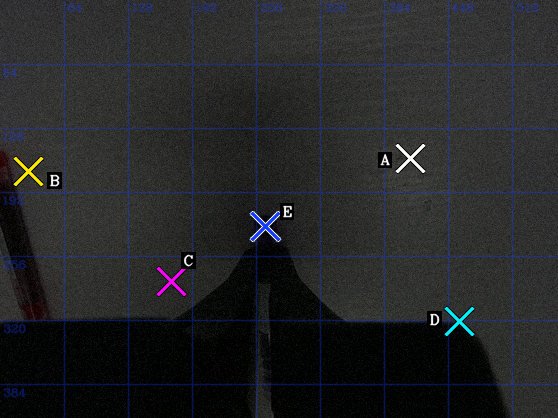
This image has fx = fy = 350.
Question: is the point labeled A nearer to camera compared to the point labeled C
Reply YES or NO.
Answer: YES

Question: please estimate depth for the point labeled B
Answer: 5 inches

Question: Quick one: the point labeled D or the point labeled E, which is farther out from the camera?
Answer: The point labeled D

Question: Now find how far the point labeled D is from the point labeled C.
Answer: 5 inches

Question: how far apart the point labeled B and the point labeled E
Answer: 4 inches

